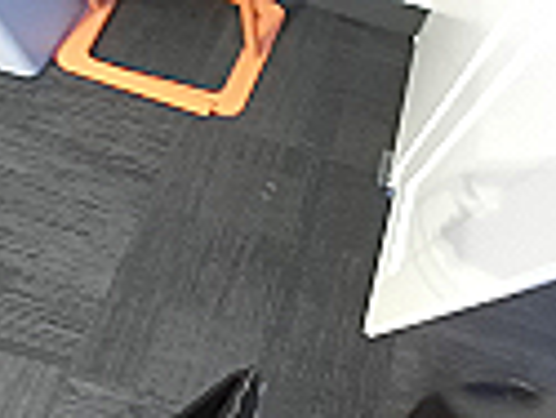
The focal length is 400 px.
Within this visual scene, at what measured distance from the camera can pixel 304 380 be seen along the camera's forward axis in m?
0.826

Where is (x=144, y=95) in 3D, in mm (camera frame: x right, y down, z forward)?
(-346, -296, 1076)

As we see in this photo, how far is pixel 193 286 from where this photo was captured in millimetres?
888

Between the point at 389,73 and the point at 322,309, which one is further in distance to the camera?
the point at 389,73

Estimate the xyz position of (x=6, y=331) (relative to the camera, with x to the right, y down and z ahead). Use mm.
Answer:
(-541, 246, 827)

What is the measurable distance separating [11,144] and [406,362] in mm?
1052

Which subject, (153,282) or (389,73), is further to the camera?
(389,73)

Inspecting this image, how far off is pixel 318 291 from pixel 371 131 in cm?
47.9

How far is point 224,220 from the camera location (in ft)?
3.139

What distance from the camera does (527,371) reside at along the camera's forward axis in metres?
0.865

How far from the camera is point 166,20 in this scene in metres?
1.177

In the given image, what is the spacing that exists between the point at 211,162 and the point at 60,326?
1.600 ft

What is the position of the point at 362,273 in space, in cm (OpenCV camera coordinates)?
(20.1, 15.3, 92.9)

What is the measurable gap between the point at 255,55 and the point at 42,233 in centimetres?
69.3

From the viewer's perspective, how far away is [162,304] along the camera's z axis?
0.869 m

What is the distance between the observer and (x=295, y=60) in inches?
46.23

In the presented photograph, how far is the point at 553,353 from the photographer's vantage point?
0.886m

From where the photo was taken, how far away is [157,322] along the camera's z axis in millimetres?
853

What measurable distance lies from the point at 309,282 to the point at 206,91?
1.892ft

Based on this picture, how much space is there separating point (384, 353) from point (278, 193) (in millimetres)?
451
